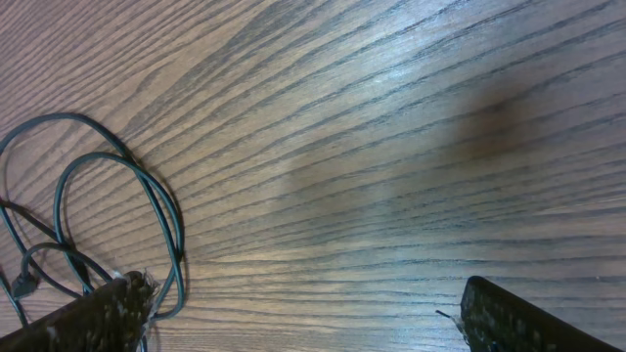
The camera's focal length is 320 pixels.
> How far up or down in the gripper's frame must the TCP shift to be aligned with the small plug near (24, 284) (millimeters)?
151 millimetres down
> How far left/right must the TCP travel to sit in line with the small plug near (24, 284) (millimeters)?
277 millimetres to the left
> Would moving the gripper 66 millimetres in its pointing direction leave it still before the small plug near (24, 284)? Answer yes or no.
Yes
